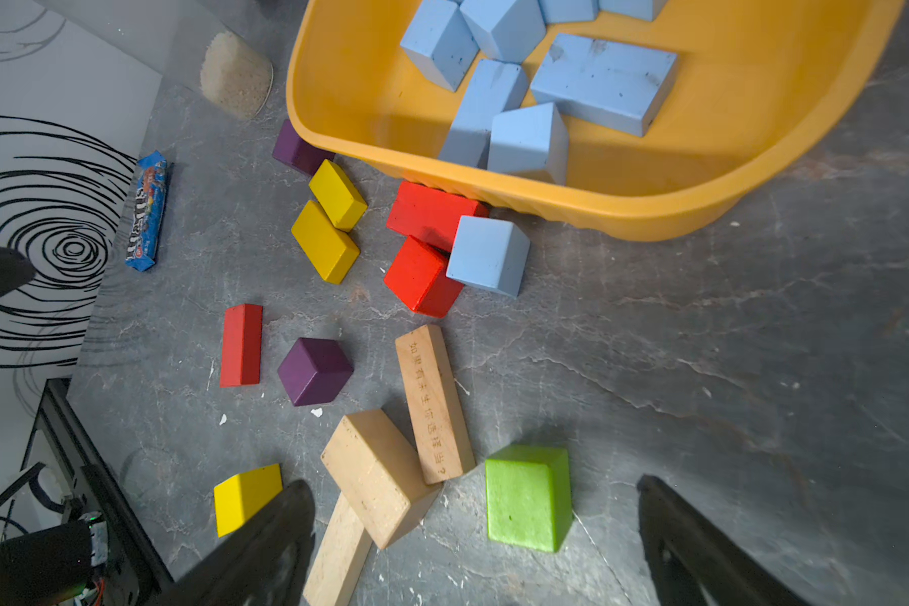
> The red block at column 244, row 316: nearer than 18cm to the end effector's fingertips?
No
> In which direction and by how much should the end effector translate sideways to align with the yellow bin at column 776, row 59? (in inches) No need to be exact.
Roughly 5in right for the yellow bin at column 776, row 59.
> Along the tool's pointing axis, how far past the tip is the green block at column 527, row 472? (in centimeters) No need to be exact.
Roughly 3cm ahead of the tips.
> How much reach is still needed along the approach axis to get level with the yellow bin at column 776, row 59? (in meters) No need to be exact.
About 0.10m.
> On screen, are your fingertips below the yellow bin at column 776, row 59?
Yes.
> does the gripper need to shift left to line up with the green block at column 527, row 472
No
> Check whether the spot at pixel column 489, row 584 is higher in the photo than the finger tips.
No.
